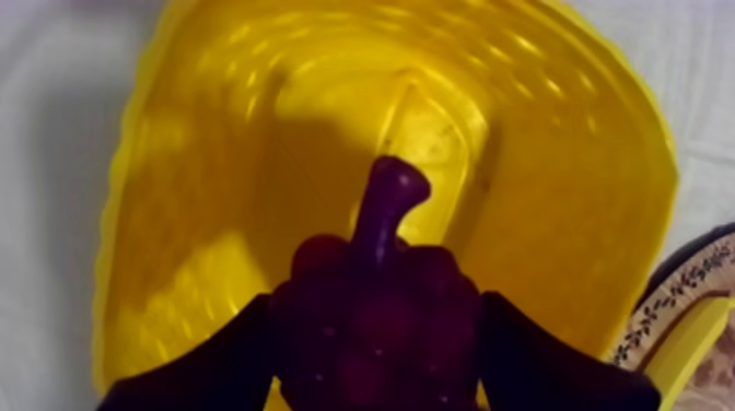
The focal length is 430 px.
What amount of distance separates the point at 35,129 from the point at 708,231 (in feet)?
1.647

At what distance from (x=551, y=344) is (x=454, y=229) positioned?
0.155 metres

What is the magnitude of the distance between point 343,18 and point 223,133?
0.254ft

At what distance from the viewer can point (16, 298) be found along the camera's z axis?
24.6 cm

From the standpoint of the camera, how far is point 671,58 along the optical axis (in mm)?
223

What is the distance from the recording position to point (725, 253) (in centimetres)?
25.1

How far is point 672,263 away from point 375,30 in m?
0.273

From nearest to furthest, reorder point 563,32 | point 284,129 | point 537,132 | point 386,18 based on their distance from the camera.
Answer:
point 563,32, point 386,18, point 537,132, point 284,129

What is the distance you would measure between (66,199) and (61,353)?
0.441ft

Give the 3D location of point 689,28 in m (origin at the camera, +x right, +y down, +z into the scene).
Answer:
(0.231, -0.129, 0.217)

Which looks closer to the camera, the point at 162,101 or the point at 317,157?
the point at 162,101

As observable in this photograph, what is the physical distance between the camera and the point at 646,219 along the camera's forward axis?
0.451 feet

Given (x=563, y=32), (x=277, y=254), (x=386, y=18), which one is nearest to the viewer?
(x=563, y=32)

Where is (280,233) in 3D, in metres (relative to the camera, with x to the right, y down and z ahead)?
(-0.050, 0.014, 0.239)

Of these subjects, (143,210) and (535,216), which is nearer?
(143,210)

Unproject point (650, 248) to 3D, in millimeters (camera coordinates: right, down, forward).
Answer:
(108, 15, 134)

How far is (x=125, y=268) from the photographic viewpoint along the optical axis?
0.138 m

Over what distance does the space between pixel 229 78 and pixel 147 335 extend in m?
0.119

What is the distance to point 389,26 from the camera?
0.187 meters

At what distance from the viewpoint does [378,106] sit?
0.729 feet

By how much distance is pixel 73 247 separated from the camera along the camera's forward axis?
0.780ft

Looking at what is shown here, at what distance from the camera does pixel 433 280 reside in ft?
0.354

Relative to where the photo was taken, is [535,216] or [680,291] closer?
[535,216]
